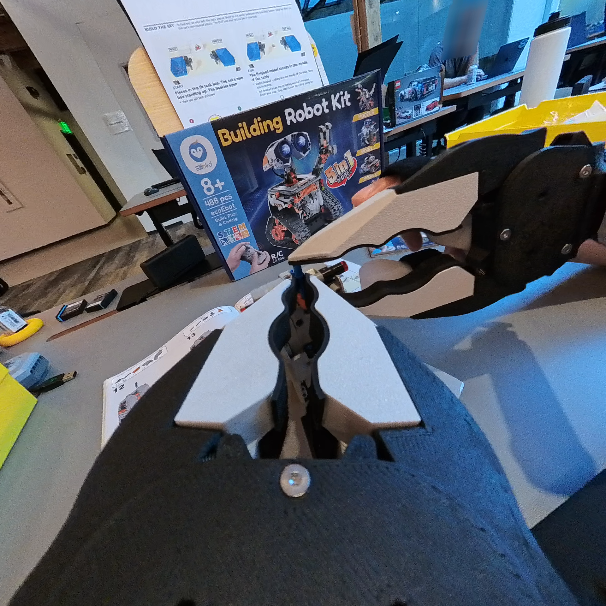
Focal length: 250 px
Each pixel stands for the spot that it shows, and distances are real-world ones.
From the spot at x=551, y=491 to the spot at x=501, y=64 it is 332.7 cm.
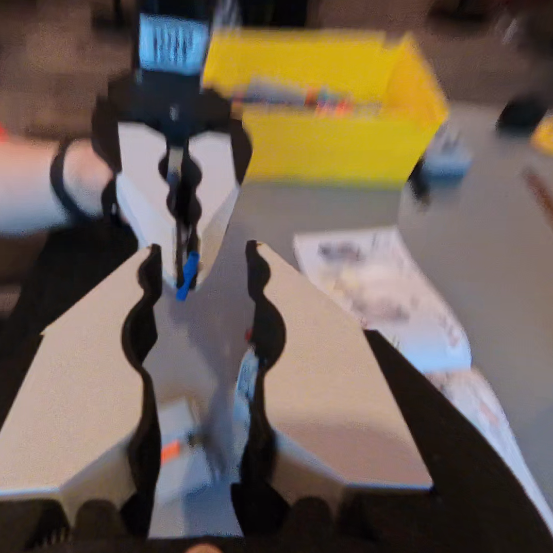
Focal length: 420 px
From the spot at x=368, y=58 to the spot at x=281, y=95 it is 13.5 cm.
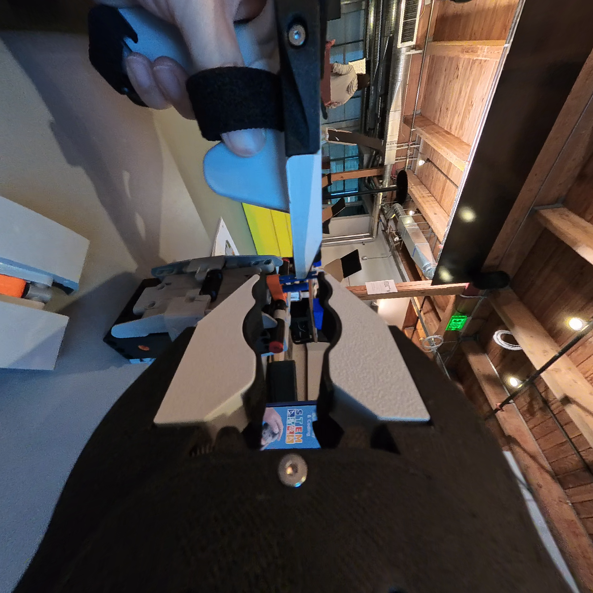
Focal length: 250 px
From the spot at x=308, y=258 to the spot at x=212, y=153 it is 7.1 cm.
